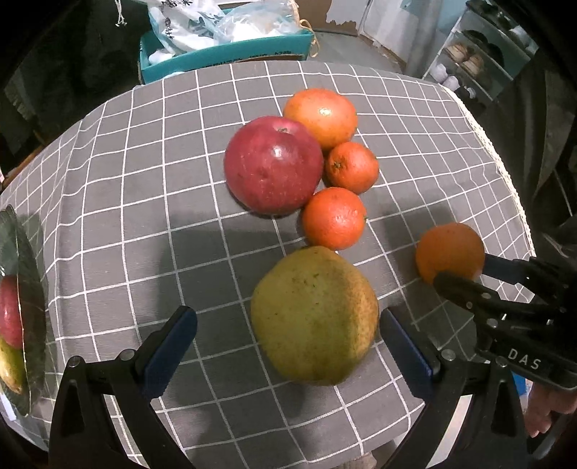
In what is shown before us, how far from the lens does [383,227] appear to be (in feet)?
0.61

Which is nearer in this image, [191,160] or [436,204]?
[191,160]

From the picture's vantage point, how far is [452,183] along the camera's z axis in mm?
216

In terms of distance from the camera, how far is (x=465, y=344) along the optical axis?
0.14 meters

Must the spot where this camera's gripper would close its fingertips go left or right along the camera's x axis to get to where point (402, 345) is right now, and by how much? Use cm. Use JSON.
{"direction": "right", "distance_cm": 5.0}

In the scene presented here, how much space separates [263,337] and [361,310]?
0.05 meters

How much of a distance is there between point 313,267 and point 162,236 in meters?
0.12

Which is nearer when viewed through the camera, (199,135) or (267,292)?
(267,292)

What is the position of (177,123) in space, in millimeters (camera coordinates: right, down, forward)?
(-111, -122, 180)

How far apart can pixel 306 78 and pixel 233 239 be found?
21.1cm

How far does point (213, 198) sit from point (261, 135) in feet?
0.23

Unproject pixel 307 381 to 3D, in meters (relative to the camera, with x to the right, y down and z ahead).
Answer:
(0.010, 0.065, 0.090)

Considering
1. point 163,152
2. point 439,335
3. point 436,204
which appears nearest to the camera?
point 439,335

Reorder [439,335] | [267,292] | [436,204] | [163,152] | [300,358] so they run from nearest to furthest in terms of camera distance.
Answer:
[300,358]
[267,292]
[439,335]
[163,152]
[436,204]

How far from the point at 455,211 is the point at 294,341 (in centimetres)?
24.0

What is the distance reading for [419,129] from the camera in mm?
235

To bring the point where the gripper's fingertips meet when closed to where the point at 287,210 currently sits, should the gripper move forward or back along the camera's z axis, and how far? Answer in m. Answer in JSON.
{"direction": "forward", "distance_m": 0.019}

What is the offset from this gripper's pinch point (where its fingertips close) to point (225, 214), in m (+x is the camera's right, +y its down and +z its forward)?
(-0.048, -0.057, 0.036)

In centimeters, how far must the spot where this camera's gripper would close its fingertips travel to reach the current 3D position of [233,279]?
4.5

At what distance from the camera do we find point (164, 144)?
17.2cm

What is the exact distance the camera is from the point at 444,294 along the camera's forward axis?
126 millimetres

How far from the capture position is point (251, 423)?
11.2 cm

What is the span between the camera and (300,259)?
4.69 inches

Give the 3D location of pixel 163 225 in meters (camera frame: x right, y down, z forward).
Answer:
(-0.096, -0.014, 0.152)

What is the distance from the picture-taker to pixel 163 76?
0.864 feet

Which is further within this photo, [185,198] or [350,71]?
[350,71]

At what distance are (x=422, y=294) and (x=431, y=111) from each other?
0.28m
